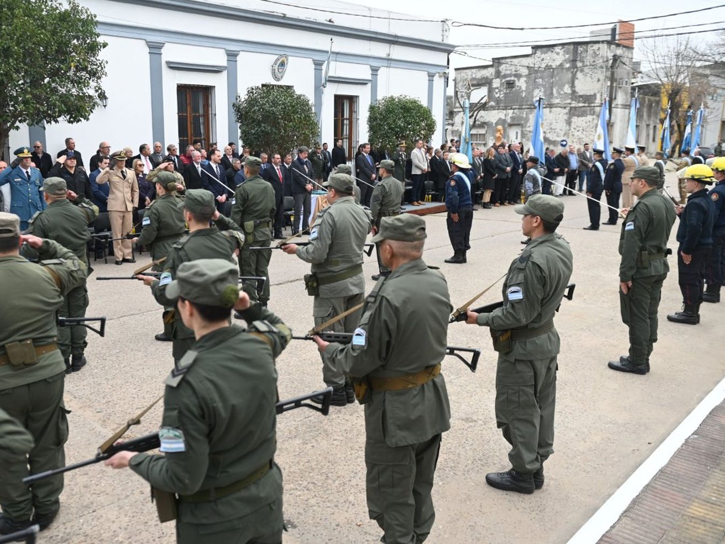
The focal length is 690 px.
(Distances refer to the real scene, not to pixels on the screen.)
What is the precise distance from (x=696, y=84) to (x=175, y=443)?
58061mm

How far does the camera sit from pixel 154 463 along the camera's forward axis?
108 inches

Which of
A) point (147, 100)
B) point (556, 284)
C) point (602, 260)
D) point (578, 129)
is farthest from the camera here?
point (578, 129)

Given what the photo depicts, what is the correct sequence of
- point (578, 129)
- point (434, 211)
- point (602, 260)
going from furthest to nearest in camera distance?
1. point (578, 129)
2. point (434, 211)
3. point (602, 260)

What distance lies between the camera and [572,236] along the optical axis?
1649cm

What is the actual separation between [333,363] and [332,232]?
2.49 meters

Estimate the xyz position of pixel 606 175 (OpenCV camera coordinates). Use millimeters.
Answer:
(6259, -2481, 17761)

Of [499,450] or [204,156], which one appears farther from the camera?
[204,156]

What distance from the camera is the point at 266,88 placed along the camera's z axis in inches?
701

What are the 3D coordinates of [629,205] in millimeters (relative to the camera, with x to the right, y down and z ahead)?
(7718, -1930, 20031)

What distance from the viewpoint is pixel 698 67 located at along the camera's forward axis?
5252 cm

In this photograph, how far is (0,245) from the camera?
4049 millimetres

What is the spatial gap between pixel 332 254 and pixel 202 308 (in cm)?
362

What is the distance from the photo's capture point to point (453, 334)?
848cm

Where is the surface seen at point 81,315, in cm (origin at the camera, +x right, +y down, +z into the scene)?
(-303, 47, 739)

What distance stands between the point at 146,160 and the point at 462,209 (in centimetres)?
675

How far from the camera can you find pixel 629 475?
516cm

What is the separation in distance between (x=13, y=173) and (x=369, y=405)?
9377 mm

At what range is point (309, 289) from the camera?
6.42 metres

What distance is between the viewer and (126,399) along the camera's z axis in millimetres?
6326

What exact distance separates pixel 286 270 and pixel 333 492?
7479mm

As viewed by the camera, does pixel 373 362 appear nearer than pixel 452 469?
Yes

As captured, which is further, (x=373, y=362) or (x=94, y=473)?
(x=94, y=473)
